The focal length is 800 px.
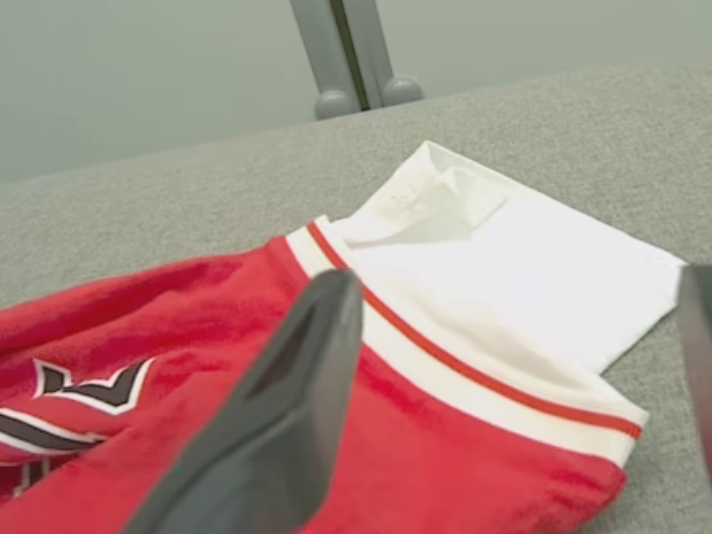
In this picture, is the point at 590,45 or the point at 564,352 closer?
the point at 564,352

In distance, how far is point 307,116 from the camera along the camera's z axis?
0.84m

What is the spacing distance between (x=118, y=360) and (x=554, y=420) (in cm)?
15.2

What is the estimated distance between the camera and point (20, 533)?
22.5 centimetres

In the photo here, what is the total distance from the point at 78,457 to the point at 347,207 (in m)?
0.15

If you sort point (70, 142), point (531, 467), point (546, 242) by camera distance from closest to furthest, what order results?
point (531, 467)
point (546, 242)
point (70, 142)

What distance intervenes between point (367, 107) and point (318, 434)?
30.60 inches

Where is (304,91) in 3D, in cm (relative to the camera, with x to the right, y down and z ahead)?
(-4.9, -17.8, 82.6)

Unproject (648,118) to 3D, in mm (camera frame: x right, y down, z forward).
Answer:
(138, -70, 359)

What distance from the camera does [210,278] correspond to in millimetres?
301

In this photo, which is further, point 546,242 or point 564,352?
point 546,242

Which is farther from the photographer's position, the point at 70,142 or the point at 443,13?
the point at 70,142

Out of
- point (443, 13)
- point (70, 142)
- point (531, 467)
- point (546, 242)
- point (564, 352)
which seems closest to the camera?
point (531, 467)

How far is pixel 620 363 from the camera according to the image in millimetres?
235

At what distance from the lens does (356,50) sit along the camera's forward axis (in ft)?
2.67

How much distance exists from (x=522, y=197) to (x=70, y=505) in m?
0.17

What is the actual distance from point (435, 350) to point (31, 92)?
72.1 cm

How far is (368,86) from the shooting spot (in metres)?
0.82

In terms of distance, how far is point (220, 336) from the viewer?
11.03 inches

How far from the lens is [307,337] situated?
97 millimetres

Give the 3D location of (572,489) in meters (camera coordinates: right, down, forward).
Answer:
(0.053, 0.055, 0.191)

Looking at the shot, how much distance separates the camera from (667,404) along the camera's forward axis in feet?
0.72
